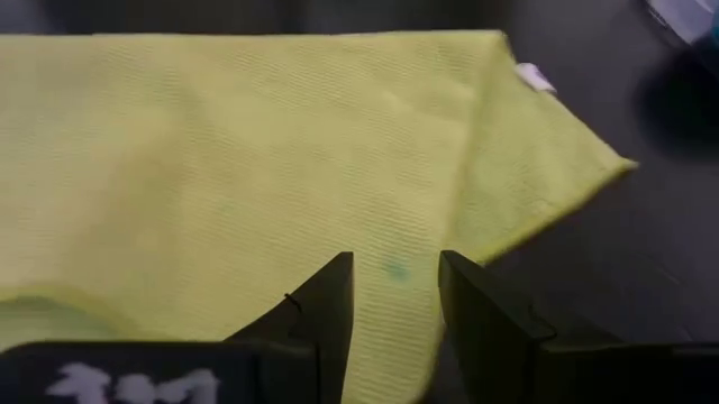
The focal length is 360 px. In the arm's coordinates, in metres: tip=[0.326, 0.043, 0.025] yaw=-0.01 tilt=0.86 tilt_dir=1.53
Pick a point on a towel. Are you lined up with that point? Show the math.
Towel: pixel (218, 157)
Going straight down, the gripper lands at: (384, 294)
Offset right in the image ≈ -0.075 m
Offset up in the image ≈ 0.060 m
Image right, in the arm's axes = (cos(yaw), sin(yaw)) = (cos(-0.01), sin(-0.01)) = (1.000, -0.010)
Image up, in the arm's axes = (-sin(yaw), cos(yaw)) = (0.010, 1.000)
Move = offset right * image right + offset up * image up = -0.075 * (1.000, -0.010) + 0.060 * (0.010, 1.000) = (-0.074, 0.061) m
Target = tip + move = (0.326, 0.043) + (-0.074, 0.061) = (0.252, 0.104) m
Length of the move = sqrt((-0.074)^2 + 0.061^2) = 0.096 m
Lined up (within 0.02 m)? 0.096 >= 0.02, so no
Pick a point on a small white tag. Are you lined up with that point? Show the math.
Small white tag: pixel (528, 72)
Going straight down, the gripper lands at: (384, 294)
Offset right in the image ≈ 0.086 m
Offset up in the image ≈ 0.130 m
Image right, in the arm's axes = (cos(yaw), sin(yaw)) = (cos(-0.01), sin(-0.01)) = (1.000, -0.010)
Image up, in the arm's axes = (-sin(yaw), cos(yaw)) = (0.010, 1.000)
Move = offset right * image right + offset up * image up = 0.086 * (1.000, -0.010) + 0.130 * (0.010, 1.000) = (0.087, 0.129) m
Target = tip + move = (0.326, 0.043) + (0.087, 0.129) = (0.413, 0.172) m
Length of the move = sqrt(0.087^2 + 0.129^2) = 0.156 m
Lined up (within 0.02 m)? 0.156 >= 0.02, so no
